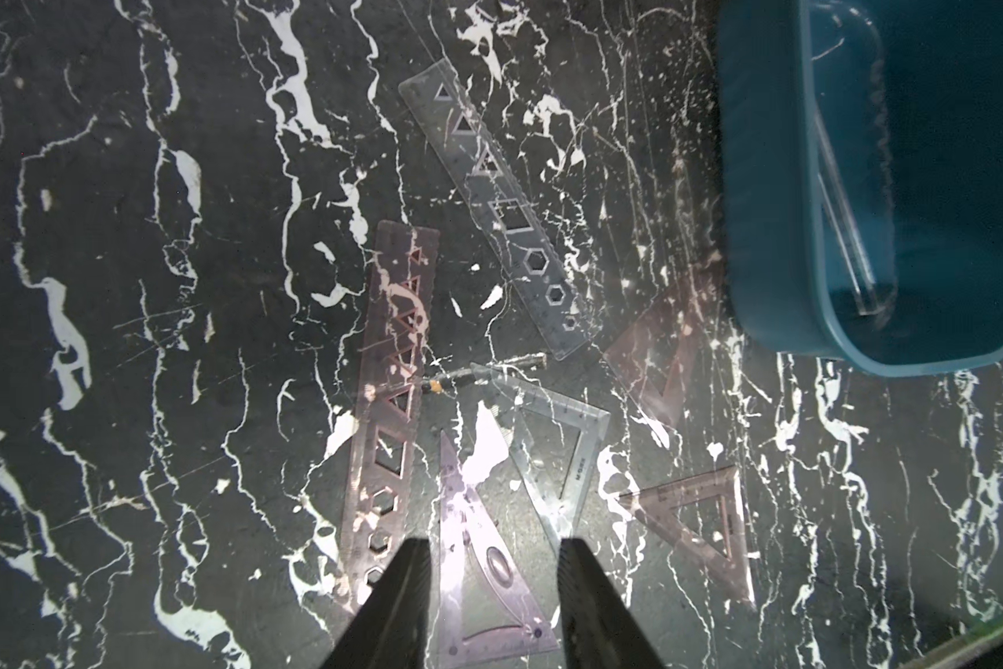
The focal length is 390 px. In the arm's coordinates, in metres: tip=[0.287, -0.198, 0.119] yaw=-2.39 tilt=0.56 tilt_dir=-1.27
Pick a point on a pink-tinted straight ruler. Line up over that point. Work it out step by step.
Pink-tinted straight ruler: at (390, 409)
Going straight down, the gripper lands at: (441, 450)
Gap right in the picture ≈ -0.025 m
Gap up in the picture ≈ 0.020 m
Picture right, in the arm's axes = (cos(yaw), sin(yaw)) = (cos(-2.39), sin(-2.39)) = (-0.731, -0.683)
Picture up, in the arm's axes = (-sin(yaw), cos(yaw)) = (0.683, -0.731)
Move = gap right * picture right + gap up * picture up = -0.025 * (-0.731, -0.683) + 0.020 * (0.683, -0.731) = (0.032, 0.002) m
New position = tip + move = (0.287, -0.198) + (0.032, 0.002) = (0.319, -0.196) m
Distance to move = sqrt(0.032^2 + 0.002^2) = 0.032 m
Lined up to begin with (within 0.02 m)? 0.032 >= 0.02, so no
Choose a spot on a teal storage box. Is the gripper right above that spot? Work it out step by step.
Teal storage box: at (760, 241)
Going straight down, the gripper lands at: (441, 450)
Gap right in the picture ≈ 0.169 m
Gap up in the picture ≈ 0.103 m
Picture right, in the arm's axes = (cos(yaw), sin(yaw)) = (cos(-2.39), sin(-2.39)) = (-0.731, -0.683)
Picture up, in the arm's axes = (-sin(yaw), cos(yaw)) = (0.683, -0.731)
Move = gap right * picture right + gap up * picture up = 0.169 * (-0.731, -0.683) + 0.103 * (0.683, -0.731) = (-0.053, -0.191) m
New position = tip + move = (0.287, -0.198) + (-0.053, -0.191) = (0.234, -0.389) m
Distance to move = sqrt((-0.053)^2 + (-0.191)^2) = 0.198 m
Lined up (within 0.02 m)? 0.198 >= 0.02, so no
